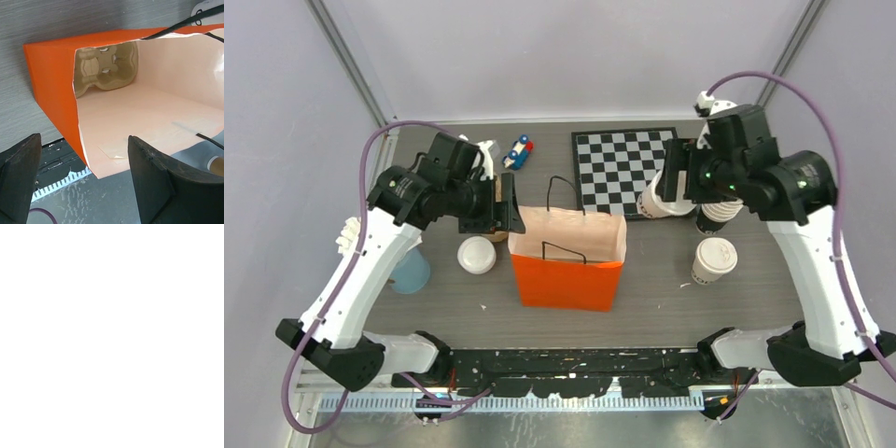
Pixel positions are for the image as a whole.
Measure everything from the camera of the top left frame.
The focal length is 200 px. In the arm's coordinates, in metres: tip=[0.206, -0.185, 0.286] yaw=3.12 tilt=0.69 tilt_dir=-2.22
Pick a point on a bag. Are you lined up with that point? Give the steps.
Bag: at (53, 79)
Where the gripper would land, going straight down: (23, 80)
Offset right in the image ≈ 0.005 m
Offset up in the image ≈ 0.029 m
Image right, in the arm's axes = (cos(yaw), sin(yaw)) = (cos(3.12), sin(3.12)) = (-1.000, 0.022)
Image up, in the arm's axes = (-sin(yaw), cos(yaw)) = (-0.022, -1.000)
Move = offset right × image right + offset up × image up = 0.005 × (-1.000, 0.022) + 0.029 × (-0.022, -1.000) = (-0.006, -0.029) m
Goal = tip + move = (0.206, -0.185) + (-0.006, -0.029) = (0.200, -0.214) m
Distance to move = √((-0.006)² + (-0.029)²) = 0.030 m
Lined up (within 0.02 m)? 0.030 ≥ 0.02, so no
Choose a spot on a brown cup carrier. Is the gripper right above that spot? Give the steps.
Brown cup carrier: at (105, 70)
Where the gripper would land, going straight down: (23, 80)
Offset right in the image ≈ 0.168 m
Offset up in the image ≈ 0.012 m
Image right, in the arm's axes = (cos(yaw), sin(yaw)) = (cos(3.12), sin(3.12)) = (-1.000, 0.022)
Image up, in the arm's axes = (-sin(yaw), cos(yaw)) = (-0.022, -1.000)
Move = offset right × image right + offset up × image up = 0.168 × (-1.000, 0.022) + 0.012 × (-0.022, -1.000) = (-0.168, -0.008) m
Goal = tip + move = (0.206, -0.185) + (-0.168, -0.008) = (0.038, -0.193) m
Distance to move = √((-0.168)² + (-0.008)²) = 0.168 m
Lined up (within 0.02 m)? 0.168 ≥ 0.02, so no
